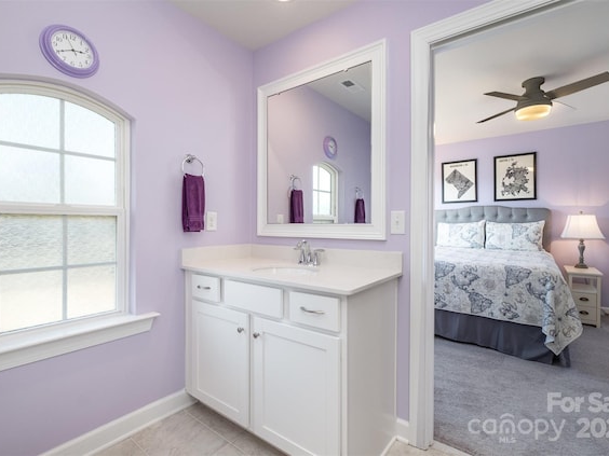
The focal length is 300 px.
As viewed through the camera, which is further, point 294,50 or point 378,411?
point 294,50

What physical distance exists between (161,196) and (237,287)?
29.8 inches

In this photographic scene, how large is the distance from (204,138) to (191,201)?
0.46m

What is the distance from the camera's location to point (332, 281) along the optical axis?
1.33 metres

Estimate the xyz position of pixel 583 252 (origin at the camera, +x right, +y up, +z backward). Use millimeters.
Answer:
(3668, -325, -3851)

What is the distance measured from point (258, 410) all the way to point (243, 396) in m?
0.11

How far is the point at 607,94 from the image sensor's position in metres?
3.02

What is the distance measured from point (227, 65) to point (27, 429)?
2.33 m

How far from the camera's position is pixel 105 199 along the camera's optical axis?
1706mm

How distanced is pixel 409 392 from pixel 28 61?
241 cm

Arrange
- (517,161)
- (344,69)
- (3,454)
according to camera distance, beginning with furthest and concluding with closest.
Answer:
(517,161)
(344,69)
(3,454)

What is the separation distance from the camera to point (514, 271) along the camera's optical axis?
8.45 ft

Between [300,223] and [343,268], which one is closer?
[343,268]

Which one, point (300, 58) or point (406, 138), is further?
point (300, 58)

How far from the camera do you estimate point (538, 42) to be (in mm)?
2184

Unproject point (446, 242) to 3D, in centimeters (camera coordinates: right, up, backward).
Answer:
(219, -21, -457)

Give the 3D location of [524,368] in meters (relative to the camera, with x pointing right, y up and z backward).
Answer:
(1.77, -1.13, -2.37)

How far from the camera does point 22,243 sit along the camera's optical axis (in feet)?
4.68

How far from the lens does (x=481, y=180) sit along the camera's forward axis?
4.66m

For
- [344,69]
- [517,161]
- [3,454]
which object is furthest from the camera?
[517,161]

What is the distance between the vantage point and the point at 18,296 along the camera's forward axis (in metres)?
1.43

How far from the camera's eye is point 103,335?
160 cm

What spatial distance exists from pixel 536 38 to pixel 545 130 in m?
2.62
